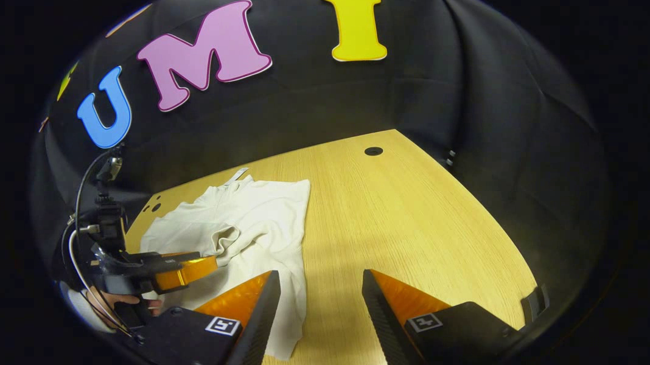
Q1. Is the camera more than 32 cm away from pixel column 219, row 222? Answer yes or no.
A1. yes

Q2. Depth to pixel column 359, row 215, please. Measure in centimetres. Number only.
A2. 37.8

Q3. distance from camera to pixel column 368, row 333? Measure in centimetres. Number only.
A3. 18.1

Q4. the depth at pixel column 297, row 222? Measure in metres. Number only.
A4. 0.371

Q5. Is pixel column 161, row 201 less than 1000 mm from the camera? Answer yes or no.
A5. yes

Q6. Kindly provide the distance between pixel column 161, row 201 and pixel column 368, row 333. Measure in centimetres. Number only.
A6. 91.5

